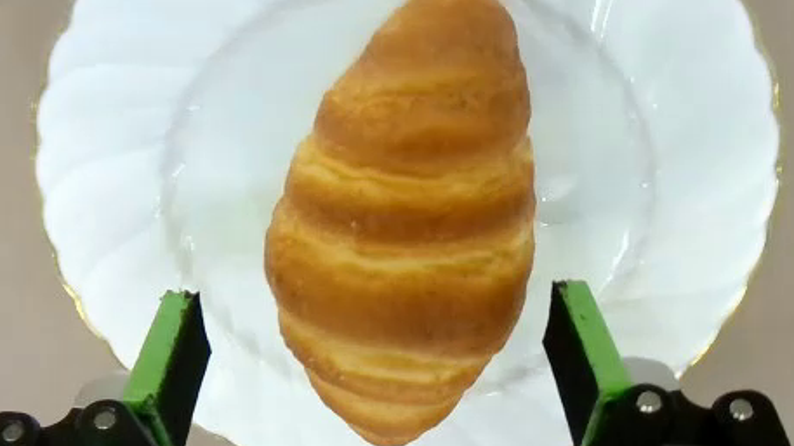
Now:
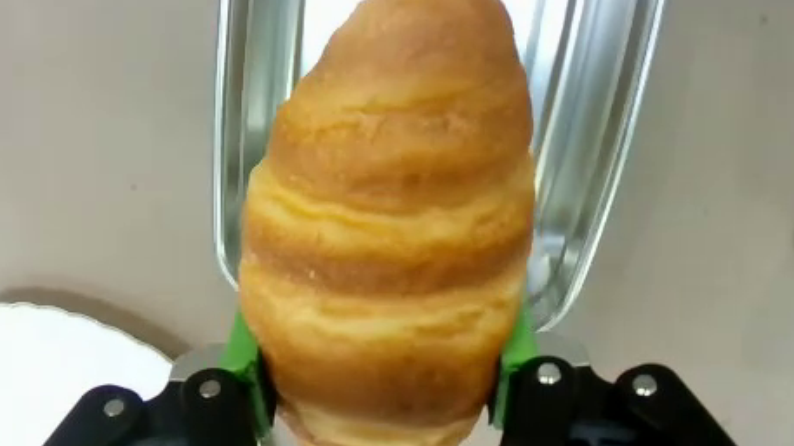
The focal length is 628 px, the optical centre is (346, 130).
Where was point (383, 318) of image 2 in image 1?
moved
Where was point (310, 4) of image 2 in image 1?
out of view
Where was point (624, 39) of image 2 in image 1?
out of view
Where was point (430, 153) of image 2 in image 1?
moved
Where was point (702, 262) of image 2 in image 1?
out of view
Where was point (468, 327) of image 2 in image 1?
moved
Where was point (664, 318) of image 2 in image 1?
out of view
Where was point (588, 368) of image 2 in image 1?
on the gripper
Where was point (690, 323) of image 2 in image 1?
out of view
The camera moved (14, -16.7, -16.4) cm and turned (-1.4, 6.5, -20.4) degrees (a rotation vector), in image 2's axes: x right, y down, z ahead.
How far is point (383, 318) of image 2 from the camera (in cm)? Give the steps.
Same point in image 1: it moved, so can't triangulate
Depth by eye ≈ 10.3 cm
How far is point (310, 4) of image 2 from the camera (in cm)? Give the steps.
Same point in image 1: out of view, so can't triangulate
Depth by eye ≈ 22.9 cm
